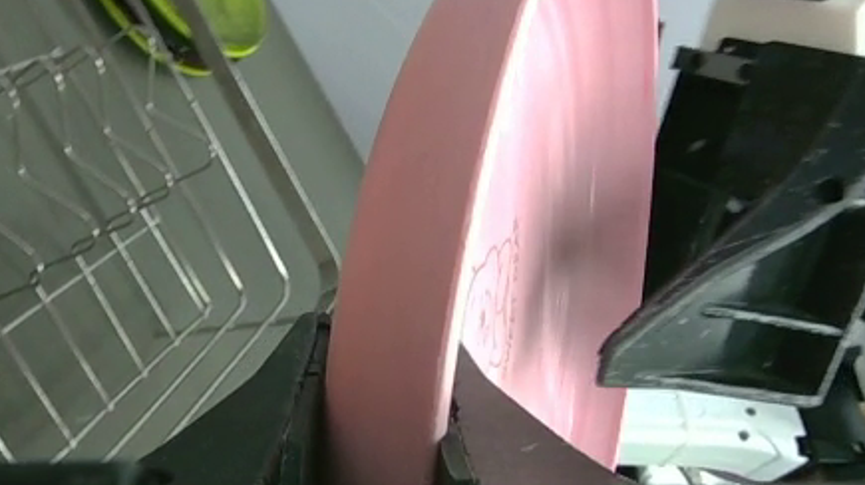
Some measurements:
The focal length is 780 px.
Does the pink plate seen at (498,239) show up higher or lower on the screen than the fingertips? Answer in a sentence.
In the image, the pink plate seen at (498,239) appears higher than the fingertips.

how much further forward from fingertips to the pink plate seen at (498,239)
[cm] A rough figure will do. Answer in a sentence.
The forward offset of the pink plate seen at (498,239) from the gripper's fingertips along the approach axis is 4 cm.

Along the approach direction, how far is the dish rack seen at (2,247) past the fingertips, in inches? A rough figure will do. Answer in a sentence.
The approach-axis offset between the TCP and the dish rack seen at (2,247) is 6 in.

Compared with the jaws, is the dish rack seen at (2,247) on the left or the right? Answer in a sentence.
In the photo, the dish rack seen at (2,247) is found to the left of the gripper.

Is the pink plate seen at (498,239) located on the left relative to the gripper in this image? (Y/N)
N

